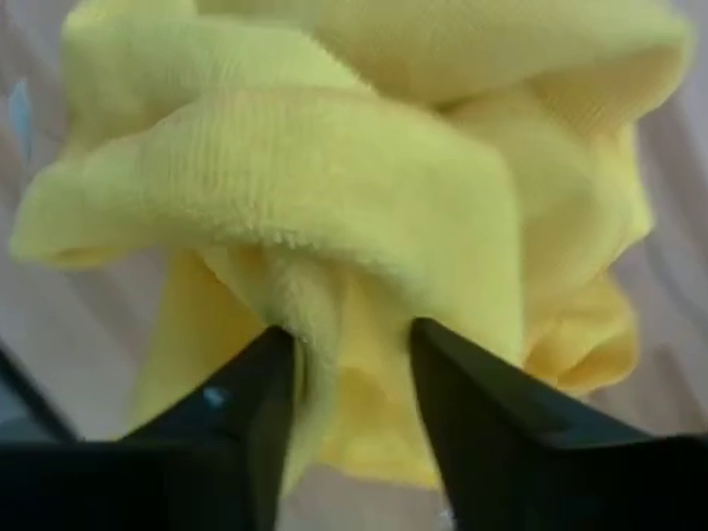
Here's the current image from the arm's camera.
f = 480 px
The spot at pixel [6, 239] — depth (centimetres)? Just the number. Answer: 27.3
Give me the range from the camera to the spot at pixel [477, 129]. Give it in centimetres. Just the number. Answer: 12.8
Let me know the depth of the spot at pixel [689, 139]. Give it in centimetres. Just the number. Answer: 24.7
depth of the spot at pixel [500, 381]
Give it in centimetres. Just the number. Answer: 7.6
